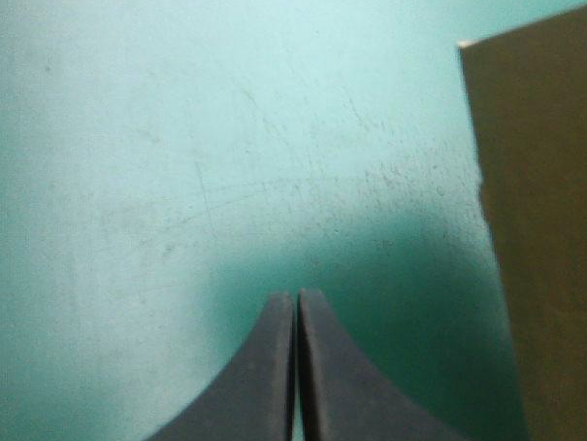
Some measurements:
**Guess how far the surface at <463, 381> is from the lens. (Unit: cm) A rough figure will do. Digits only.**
39

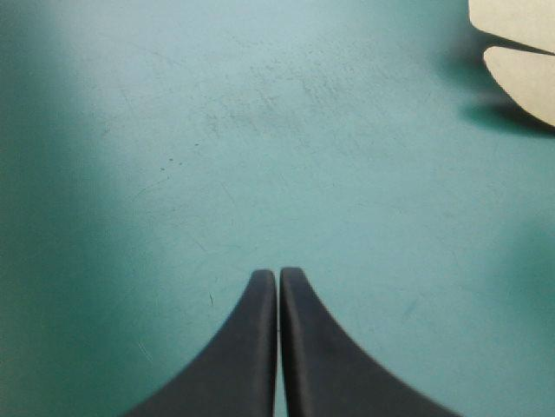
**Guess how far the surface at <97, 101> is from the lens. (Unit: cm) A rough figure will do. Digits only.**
46

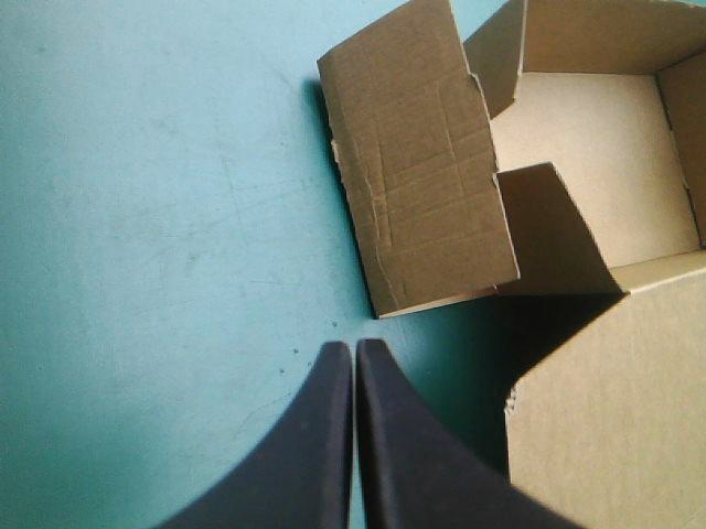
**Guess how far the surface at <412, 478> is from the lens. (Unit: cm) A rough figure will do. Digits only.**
7

